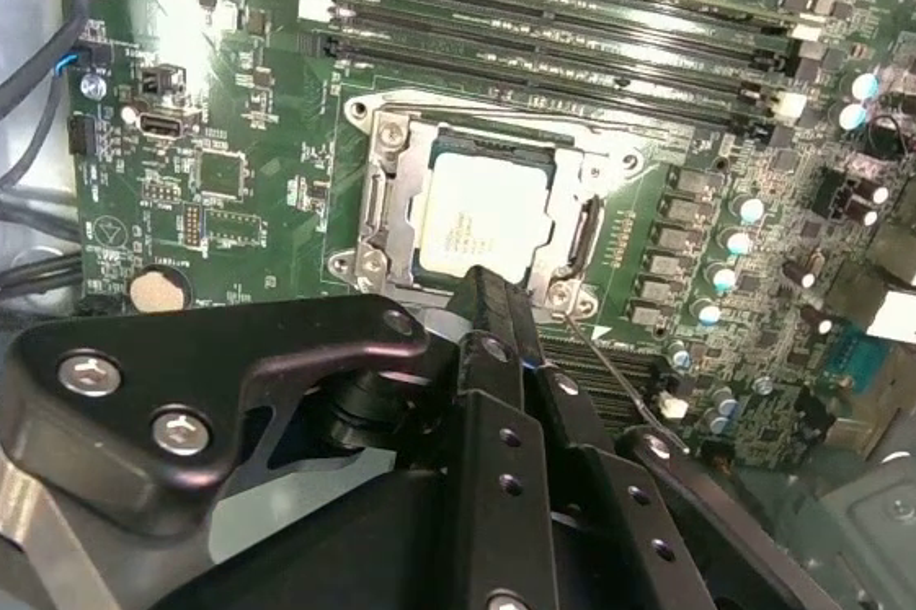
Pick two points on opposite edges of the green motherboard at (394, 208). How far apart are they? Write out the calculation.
Actual size ≈ 29.9 cm
Opposite edges: (80, 208), (911, 208)
Size in pixels = 911 - 80 = 831 px
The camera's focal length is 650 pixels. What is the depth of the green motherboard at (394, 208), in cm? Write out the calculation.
Depth = focal length · actual size / size in pixels = 650 · 29.9 / 831 = 23.4 cm
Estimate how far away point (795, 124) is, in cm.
22.0
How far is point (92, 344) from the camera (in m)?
0.07
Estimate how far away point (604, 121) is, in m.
0.22
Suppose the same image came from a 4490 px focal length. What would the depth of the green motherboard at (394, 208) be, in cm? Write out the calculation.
Depth = focal length · actual size / size in pixels = 4490 · 29.9 / 831 = 161.6 cm
